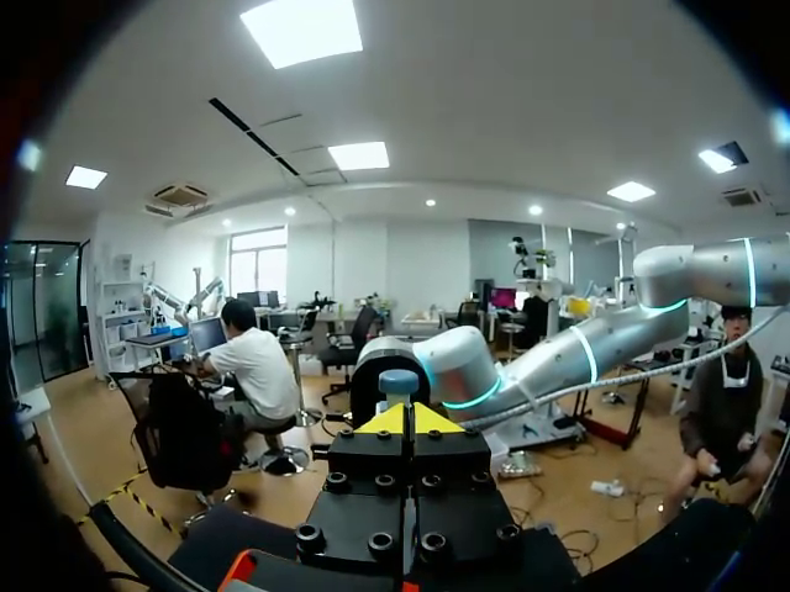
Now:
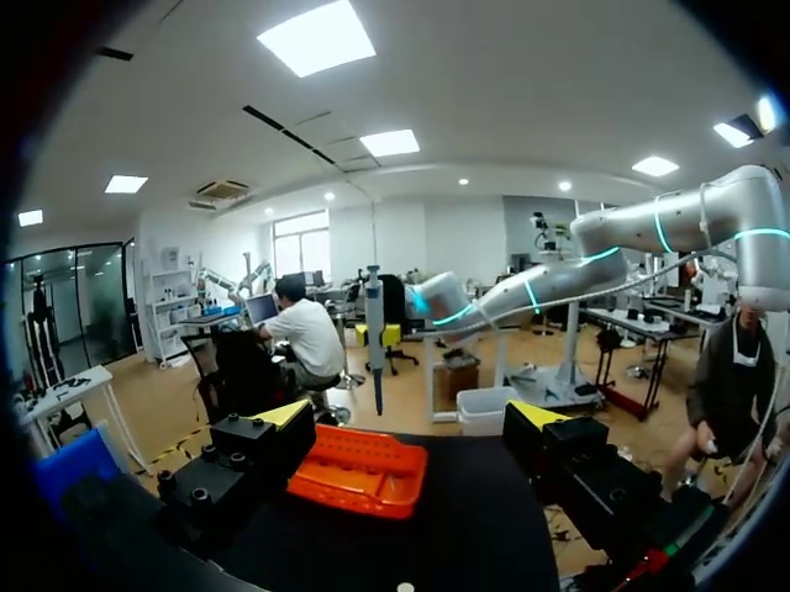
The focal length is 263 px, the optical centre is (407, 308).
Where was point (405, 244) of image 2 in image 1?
[365, 267]
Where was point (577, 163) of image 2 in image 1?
[553, 189]
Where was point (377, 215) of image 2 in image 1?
[337, 234]
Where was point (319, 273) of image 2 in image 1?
[274, 293]
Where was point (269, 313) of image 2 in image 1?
[217, 340]
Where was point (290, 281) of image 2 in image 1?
[239, 305]
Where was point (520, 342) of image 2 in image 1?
hidden
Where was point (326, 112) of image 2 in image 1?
[296, 115]
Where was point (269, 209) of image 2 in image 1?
[227, 220]
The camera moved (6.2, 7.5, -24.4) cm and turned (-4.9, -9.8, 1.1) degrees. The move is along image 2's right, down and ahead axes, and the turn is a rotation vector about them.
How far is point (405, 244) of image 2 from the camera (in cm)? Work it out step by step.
In image 1: (365, 267)
Lens distortion: small
With the camera's turn undone = (365, 267) rotated by (4.9, 9.8, -1.1) degrees = (409, 245)
Shift in x = 409 - 405 = 4 px, too small to triangulate
Depth by eye ≈ 510.5 cm
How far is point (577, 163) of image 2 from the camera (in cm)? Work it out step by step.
In image 1: (553, 189)
Lens distortion: too large to triangulate
Depth by eye ≈ 274.0 cm
